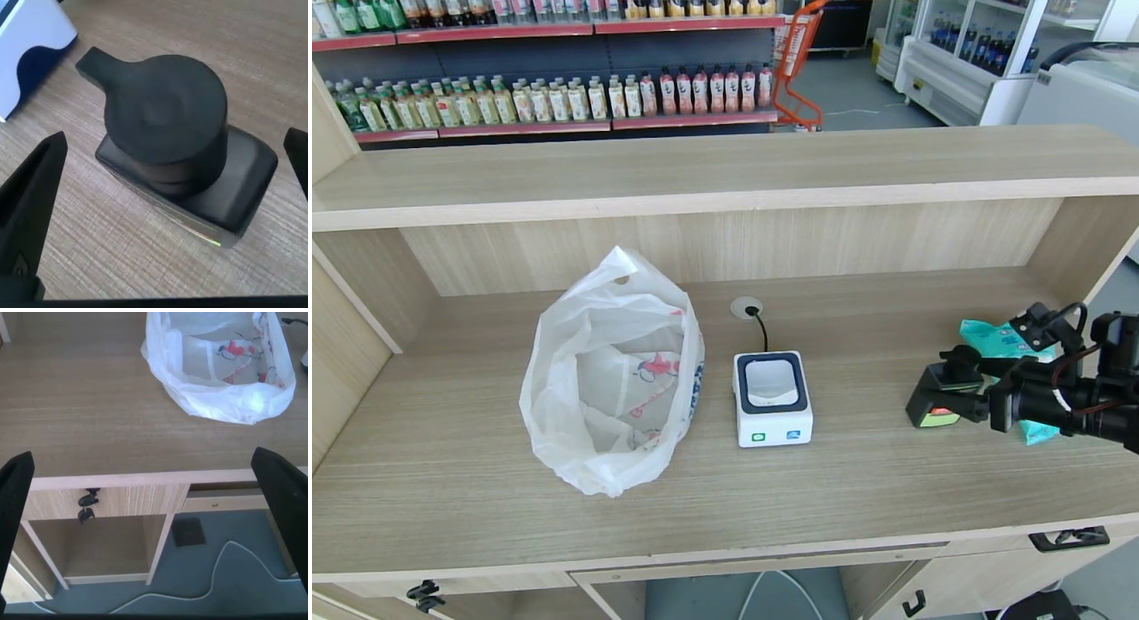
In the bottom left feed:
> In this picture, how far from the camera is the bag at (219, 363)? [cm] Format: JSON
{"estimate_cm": 51.7}
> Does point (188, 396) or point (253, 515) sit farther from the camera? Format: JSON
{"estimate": "point (253, 515)"}
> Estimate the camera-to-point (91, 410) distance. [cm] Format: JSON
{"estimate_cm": 42.3}
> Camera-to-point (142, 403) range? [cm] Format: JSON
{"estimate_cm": 44.5}
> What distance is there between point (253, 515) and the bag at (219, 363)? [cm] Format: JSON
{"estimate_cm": 80.4}
